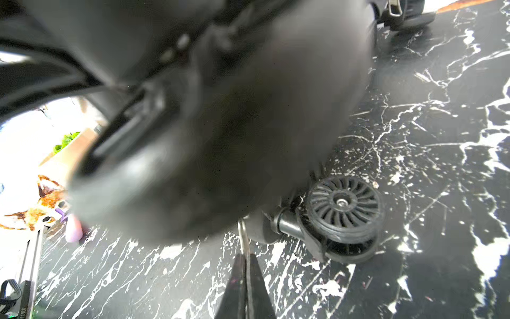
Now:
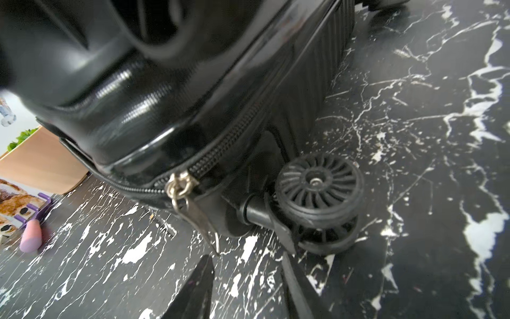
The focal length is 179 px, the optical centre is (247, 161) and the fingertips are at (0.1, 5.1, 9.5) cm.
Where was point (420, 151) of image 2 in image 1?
[436, 176]
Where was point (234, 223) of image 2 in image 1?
[268, 232]
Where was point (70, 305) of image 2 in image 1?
[116, 292]
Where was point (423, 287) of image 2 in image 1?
[433, 297]
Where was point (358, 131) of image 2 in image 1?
[378, 152]
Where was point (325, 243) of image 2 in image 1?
[349, 254]
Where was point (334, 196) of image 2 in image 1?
[359, 217]
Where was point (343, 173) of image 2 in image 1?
[366, 197]
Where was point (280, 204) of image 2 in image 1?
[310, 219]
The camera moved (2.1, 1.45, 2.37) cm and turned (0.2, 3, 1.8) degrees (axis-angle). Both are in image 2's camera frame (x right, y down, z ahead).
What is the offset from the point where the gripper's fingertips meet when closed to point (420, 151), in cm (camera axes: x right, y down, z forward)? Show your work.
In image 1: (436, 176)
Lens distortion: small
Without the rotation = (436, 176) rotated by (-0.2, -3, -1.8) degrees = (418, 170)
Parallax in y = 170 - 151 = 19 px
Pixels from centre = 170 - 161 = 9 px
Depth = (focal length · move down - pixels from centre · move ahead) / parallax = (179 · 1.45 - 9 · 2.37) / 19 = (259.55 - 21.33) / 19 = 238.22 / 19 = 12.5 cm
Right of the camera = (x - centre x) · depth / focal length = (420 - 247) · 12.5 / 179 = 12.1 cm
Down from the camera = (y - centre y) · depth / focal length = (151 - 161) · 12.5 / 179 = -0.7 cm
Offset = (right, down, depth) - fingertips = (12.1, -0.7, 12.5) - (0.1, 5.1, 9.5) = (12.0, -5.8, 3.0) cm
Between the fingers? no
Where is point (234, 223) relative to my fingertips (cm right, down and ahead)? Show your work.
In image 1: (268, 232)
Lens distortion: small
Without the rotation = (268, 232) rotated by (-0.2, -3, -1.8) degrees = (261, 232)
Parallax in x = 261 - 234 = 27 px
Pixels from centre = 261 - 247 = 14 px
Depth = (focal length · move right - pixels from centre · move ahead) / parallax = (179 · 2.1 - 14 · 2.37) / 27 = (375.9 - 33.18) / 27 = 342.72 / 27 = 12.7 cm
Right of the camera ≈ -1.0 cm
Down from the camera ≈ 4.1 cm
Offset = (right, down, depth) - fingertips = (-1.0, 4.1, 12.7) - (0.1, 5.1, 9.5) = (-1.1, -1.0, 3.2) cm
Between the fingers? no
